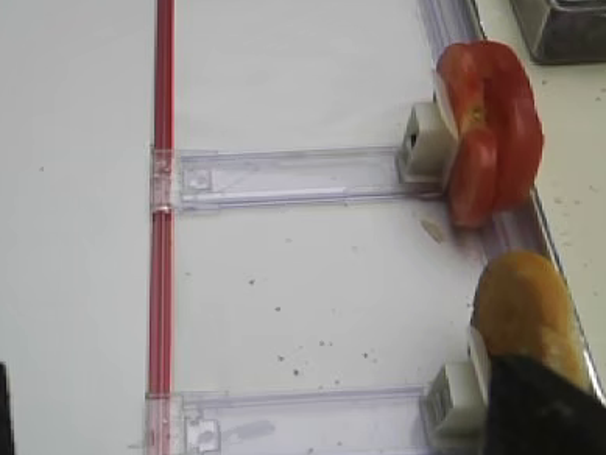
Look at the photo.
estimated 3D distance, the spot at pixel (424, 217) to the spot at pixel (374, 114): 73 millimetres
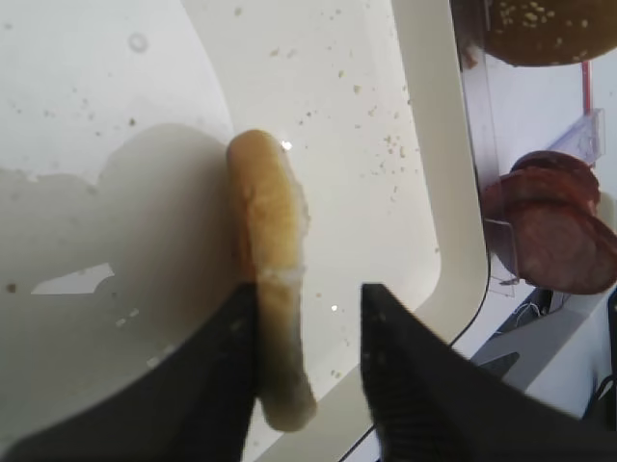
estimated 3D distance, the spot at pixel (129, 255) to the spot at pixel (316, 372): 108 millimetres
